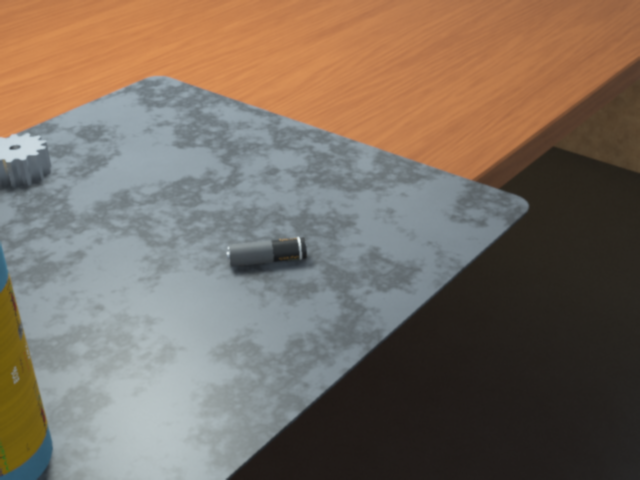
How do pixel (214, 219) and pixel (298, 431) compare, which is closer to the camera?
Pixel (214, 219).

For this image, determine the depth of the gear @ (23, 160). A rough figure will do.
66 cm.

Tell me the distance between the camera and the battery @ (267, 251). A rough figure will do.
57 cm.

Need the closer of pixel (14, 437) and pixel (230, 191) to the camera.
Pixel (14, 437).

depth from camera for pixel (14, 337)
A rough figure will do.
39 cm.

